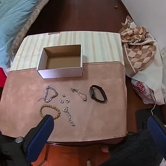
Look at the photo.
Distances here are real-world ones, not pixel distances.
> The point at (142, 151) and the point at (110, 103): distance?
213 mm
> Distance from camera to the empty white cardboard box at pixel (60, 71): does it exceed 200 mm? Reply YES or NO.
YES
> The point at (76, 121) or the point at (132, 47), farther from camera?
the point at (132, 47)
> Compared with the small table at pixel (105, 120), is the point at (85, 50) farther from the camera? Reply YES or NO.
YES
